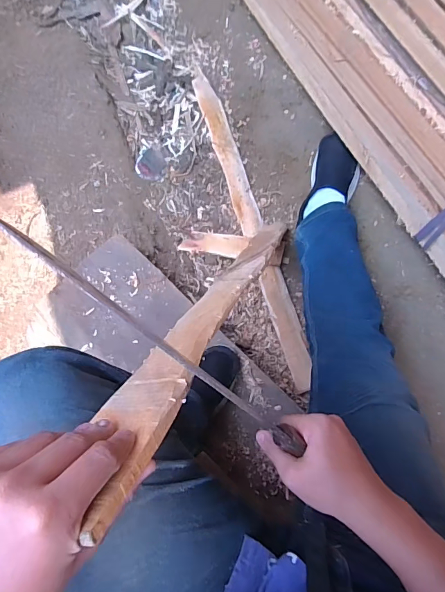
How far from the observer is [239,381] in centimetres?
74.6

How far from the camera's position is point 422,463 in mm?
485

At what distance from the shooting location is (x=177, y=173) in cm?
105.9

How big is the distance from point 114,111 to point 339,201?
656 millimetres

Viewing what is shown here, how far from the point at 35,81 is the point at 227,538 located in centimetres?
120.7

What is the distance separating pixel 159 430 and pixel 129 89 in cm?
110.3

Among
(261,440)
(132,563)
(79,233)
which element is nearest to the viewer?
(132,563)

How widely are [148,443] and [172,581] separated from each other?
16.8 cm

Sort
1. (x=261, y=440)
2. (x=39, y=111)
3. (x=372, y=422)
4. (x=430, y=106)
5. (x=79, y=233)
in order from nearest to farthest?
(x=261, y=440)
(x=372, y=422)
(x=430, y=106)
(x=79, y=233)
(x=39, y=111)

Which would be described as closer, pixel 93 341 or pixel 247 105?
pixel 93 341

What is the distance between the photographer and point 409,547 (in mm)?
316

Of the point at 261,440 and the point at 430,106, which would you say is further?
the point at 430,106

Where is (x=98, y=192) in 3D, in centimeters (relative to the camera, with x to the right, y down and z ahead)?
(-31.4, -25.8, 99.8)

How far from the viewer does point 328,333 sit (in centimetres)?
64.4

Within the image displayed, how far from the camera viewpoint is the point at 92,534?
192mm

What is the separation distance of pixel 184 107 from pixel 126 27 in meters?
0.333

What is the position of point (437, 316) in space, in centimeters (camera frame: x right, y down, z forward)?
(43.4, 4.2, 81.1)

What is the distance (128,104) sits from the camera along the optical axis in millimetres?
1089

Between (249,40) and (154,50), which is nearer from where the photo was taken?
(249,40)

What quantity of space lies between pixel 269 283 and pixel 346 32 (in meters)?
0.509

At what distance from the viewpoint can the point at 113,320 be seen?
2.618 feet

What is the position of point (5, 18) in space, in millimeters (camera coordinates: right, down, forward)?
(-656, -835, 1211)

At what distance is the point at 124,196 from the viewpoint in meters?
1.003
